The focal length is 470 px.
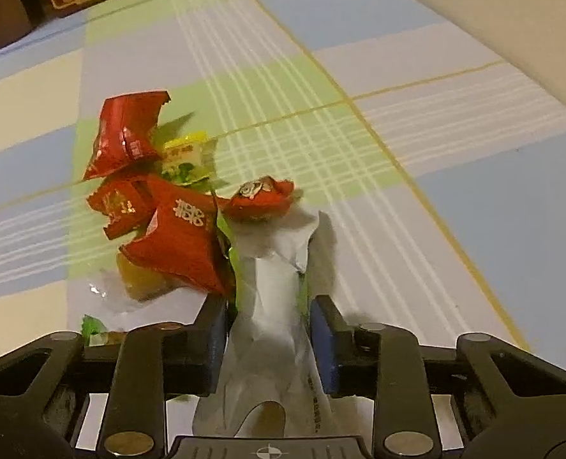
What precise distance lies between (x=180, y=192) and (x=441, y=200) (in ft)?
0.391

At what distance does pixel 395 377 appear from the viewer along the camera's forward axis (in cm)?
7.8

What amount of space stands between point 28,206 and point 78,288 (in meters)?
0.085

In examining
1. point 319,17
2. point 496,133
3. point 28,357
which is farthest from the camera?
point 319,17

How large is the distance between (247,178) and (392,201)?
2.98 inches

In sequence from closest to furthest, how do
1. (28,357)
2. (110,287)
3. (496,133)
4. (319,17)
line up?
(28,357) → (110,287) → (496,133) → (319,17)

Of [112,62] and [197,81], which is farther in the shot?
[112,62]

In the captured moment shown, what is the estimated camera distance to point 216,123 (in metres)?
0.283

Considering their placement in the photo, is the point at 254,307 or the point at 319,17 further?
the point at 319,17

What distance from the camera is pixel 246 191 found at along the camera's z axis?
0.703 feet

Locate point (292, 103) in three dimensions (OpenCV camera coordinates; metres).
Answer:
(0.006, -0.077, 0.284)

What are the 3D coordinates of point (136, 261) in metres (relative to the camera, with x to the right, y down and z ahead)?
(-0.059, 0.014, 0.187)

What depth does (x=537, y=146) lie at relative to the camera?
0.739 feet

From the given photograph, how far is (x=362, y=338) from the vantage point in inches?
3.93

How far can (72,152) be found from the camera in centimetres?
29.1

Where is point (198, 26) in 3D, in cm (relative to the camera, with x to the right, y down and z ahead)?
(-7.3, -17.6, 38.5)

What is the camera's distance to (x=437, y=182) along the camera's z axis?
0.222 metres

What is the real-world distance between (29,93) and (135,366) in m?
0.377

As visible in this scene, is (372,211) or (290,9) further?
(290,9)

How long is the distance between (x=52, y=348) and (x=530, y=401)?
8.7 centimetres

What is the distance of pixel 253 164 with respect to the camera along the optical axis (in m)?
0.253

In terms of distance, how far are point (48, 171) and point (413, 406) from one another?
0.280 meters

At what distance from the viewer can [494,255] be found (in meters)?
0.188
